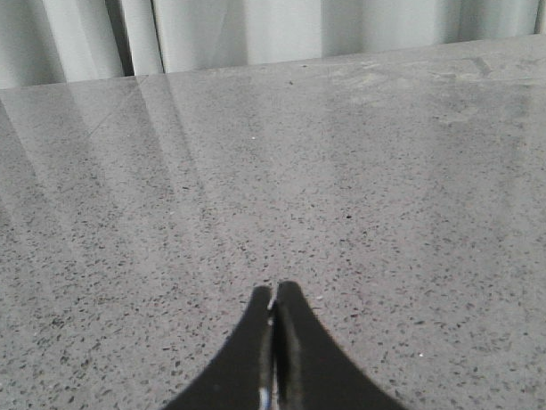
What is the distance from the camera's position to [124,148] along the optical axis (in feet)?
1.336

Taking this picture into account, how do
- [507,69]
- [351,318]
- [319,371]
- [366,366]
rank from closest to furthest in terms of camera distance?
[319,371]
[366,366]
[351,318]
[507,69]

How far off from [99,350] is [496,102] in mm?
390

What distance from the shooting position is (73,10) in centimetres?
59.2

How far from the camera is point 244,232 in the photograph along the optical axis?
0.886 ft

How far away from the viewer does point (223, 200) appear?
307 millimetres

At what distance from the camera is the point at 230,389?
0.069m

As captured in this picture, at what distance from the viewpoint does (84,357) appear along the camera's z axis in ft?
0.654

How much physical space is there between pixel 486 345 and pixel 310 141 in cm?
23.4

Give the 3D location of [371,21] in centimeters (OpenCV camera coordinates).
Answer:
(14.0, -25.9, 62.1)

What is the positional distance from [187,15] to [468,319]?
1.795ft

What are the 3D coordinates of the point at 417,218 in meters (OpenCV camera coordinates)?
(0.087, 0.008, 0.264)

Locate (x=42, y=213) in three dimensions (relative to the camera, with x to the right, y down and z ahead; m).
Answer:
(-0.165, 0.006, 0.317)

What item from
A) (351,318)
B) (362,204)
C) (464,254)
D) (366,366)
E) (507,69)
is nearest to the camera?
(366,366)

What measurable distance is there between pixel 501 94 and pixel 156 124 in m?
0.345

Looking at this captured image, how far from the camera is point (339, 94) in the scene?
1.571 ft

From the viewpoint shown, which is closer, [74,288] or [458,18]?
[74,288]

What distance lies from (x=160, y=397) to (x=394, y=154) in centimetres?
24.2

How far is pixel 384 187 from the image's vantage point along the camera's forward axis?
29.9cm

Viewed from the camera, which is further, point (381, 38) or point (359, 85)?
point (381, 38)

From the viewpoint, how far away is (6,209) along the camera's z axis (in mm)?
327

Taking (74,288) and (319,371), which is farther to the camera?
(74,288)

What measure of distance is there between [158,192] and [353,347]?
19.5cm
